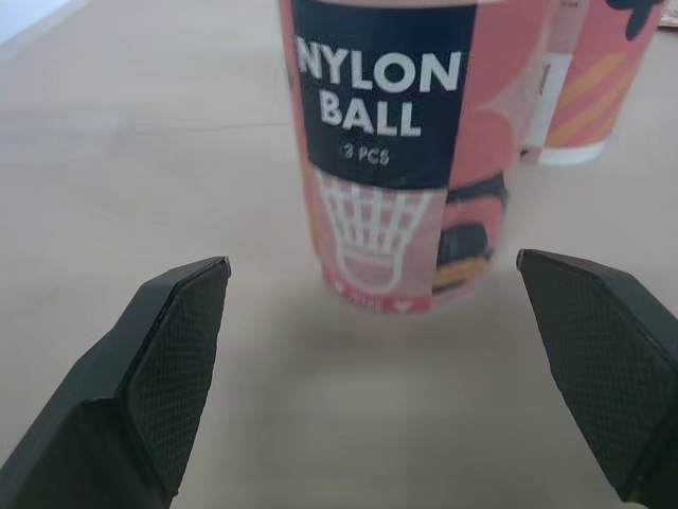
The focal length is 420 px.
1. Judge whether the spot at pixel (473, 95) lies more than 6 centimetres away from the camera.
Yes.
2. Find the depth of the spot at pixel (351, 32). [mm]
81 millimetres.
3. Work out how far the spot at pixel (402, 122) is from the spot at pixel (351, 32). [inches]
0.8 inches.
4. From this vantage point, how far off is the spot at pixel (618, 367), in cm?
6.7 centimetres.
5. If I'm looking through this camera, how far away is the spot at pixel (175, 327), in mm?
70 millimetres.
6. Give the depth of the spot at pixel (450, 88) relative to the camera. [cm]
8.6 centimetres.
